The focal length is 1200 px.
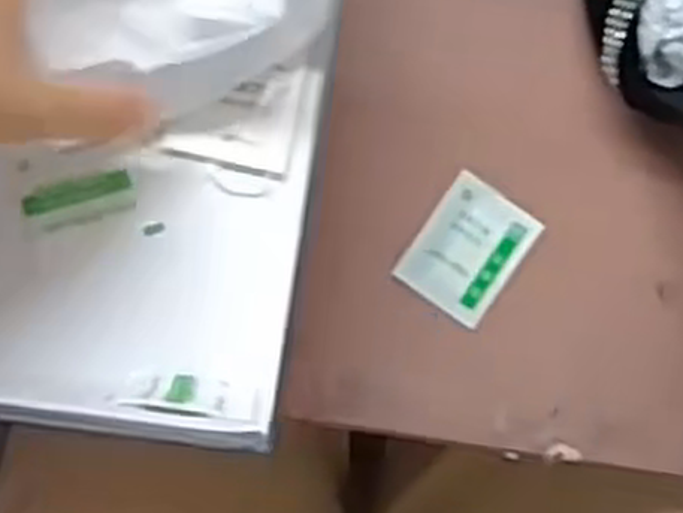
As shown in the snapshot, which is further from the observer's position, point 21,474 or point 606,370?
point 21,474

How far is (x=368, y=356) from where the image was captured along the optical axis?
417 millimetres

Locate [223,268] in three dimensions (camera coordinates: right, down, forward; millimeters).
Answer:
(-40, 4, 411)

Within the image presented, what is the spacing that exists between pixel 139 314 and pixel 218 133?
6.7 centimetres

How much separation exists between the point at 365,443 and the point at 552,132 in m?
0.24

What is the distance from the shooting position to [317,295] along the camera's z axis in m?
0.42

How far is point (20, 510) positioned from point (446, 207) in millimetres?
233

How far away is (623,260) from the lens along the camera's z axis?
42.4 centimetres

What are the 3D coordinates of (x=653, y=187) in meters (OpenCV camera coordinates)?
(0.111, -0.024, 0.423)

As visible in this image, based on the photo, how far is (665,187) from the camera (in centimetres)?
42.4

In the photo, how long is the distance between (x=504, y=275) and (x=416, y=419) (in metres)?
0.06

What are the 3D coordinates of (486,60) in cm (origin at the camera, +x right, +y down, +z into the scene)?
(5.1, -6.9, 42.1)

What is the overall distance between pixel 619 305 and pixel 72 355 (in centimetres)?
19.2

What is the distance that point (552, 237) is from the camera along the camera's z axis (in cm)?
42.1

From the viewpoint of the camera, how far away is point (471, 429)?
422mm

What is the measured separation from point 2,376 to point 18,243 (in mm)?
44

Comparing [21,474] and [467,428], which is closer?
[467,428]

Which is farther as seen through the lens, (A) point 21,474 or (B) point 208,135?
(A) point 21,474

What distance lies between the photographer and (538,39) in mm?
422

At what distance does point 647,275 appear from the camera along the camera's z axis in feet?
1.40

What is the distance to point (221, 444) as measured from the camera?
1.065 feet
